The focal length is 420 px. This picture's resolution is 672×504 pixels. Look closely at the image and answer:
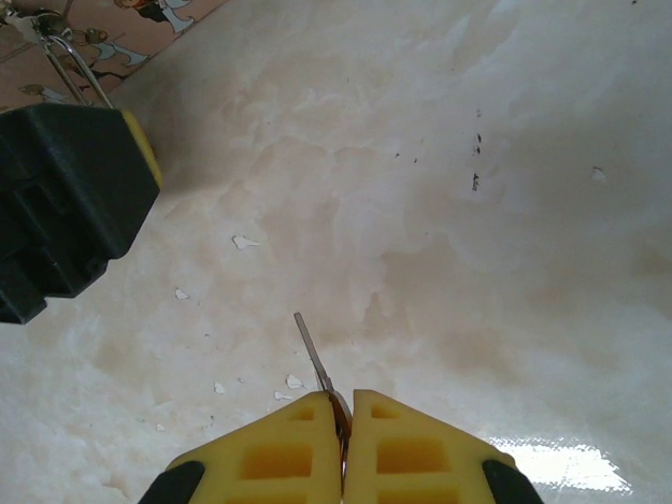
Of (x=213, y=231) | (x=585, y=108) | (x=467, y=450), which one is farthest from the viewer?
(x=213, y=231)

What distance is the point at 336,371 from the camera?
188mm

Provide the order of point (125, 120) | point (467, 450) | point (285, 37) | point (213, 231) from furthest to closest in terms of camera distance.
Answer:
point (213, 231), point (285, 37), point (125, 120), point (467, 450)

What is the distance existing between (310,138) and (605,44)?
0.115 meters

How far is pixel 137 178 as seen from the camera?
0.566 feet

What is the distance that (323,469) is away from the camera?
0.203ft

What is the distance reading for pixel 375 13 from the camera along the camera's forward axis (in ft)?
0.578

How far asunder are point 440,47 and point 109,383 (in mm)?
264

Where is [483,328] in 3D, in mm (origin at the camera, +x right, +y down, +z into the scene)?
(56, 29, 159)

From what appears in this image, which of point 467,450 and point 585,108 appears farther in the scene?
point 585,108

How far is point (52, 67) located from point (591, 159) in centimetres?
25.4

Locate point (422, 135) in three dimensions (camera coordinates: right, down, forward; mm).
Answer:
(34, -46, 169)

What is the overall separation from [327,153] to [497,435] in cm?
13.4

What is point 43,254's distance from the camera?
0.145 m

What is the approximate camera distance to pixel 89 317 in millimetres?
270

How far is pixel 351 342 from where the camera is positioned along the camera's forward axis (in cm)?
18.5

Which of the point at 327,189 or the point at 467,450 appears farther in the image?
the point at 327,189

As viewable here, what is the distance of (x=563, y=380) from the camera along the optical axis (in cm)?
14.7

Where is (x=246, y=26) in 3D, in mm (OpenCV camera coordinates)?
(-44, -111, 207)

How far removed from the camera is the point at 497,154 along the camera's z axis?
0.156 meters

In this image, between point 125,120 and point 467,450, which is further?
point 125,120

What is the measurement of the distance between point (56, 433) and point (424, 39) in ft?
1.104

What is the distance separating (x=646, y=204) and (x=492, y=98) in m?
0.063
